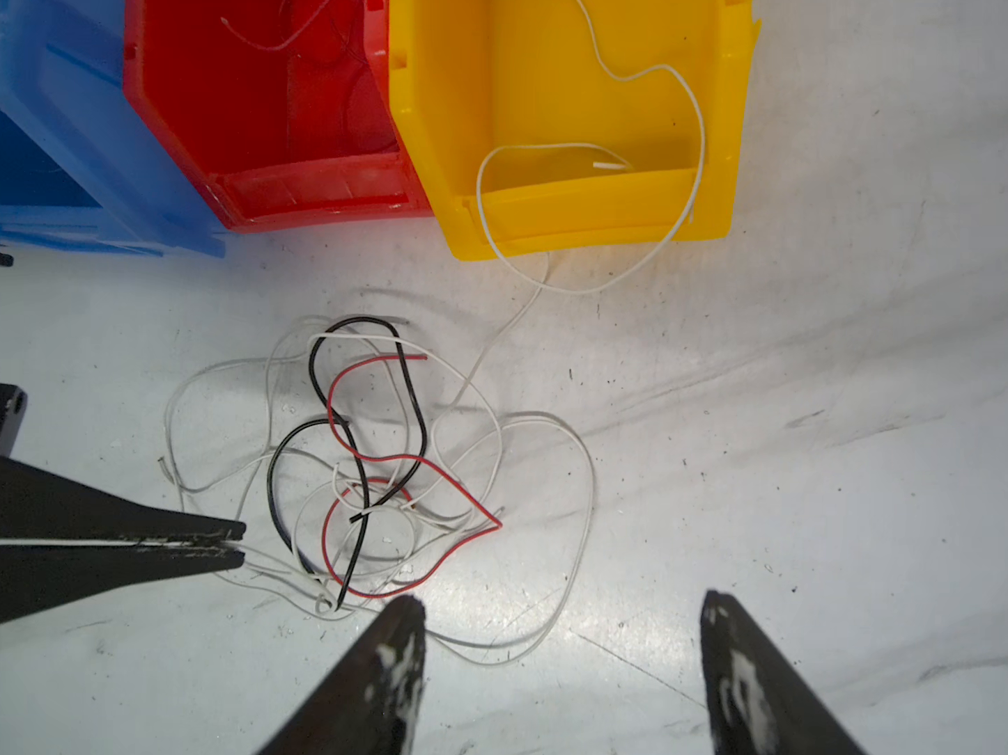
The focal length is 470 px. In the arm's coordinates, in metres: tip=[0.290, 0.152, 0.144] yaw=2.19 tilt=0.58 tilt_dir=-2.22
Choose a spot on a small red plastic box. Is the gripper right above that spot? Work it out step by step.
Small red plastic box: at (276, 131)
Where the gripper would land: (618, 493)
Offset right in the picture: about -0.185 m
Offset up in the picture: about 0.178 m
Picture right, in the arm's axes = (cos(yaw), sin(yaw)) = (cos(2.19), sin(2.19)) = (-0.580, 0.814)
Picture up, in the arm's axes = (-sin(yaw), cos(yaw)) = (-0.814, -0.580)
Move = offset right * picture right + offset up * picture up = -0.185 * (-0.580, 0.814) + 0.178 * (-0.814, -0.580) = (-0.038, -0.254) m
Goal = tip + move = (0.290, 0.152) + (-0.038, -0.254) = (0.252, -0.102) m
Length of the move = sqrt((-0.038)^2 + (-0.254)^2) = 0.257 m
Lined up (within 0.02 m)? 0.257 >= 0.02, so no
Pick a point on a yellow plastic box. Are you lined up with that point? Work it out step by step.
Yellow plastic box: at (499, 76)
Where the gripper would land: (618, 493)
Offset right in the picture: about -0.058 m
Offset up in the picture: about 0.196 m
Picture right, in the arm's axes = (cos(yaw), sin(yaw)) = (cos(2.19), sin(2.19)) = (-0.580, 0.814)
Picture up, in the arm's axes = (-sin(yaw), cos(yaw)) = (-0.814, -0.580)
Move = offset right * picture right + offset up * picture up = -0.058 * (-0.580, 0.814) + 0.196 * (-0.814, -0.580) = (-0.126, -0.161) m
Goal = tip + move = (0.290, 0.152) + (-0.126, -0.161) = (0.164, -0.009) m
Length of the move = sqrt((-0.126)^2 + (-0.161)^2) = 0.204 m
Lined up (within 0.02 m)? 0.204 >= 0.02, so no
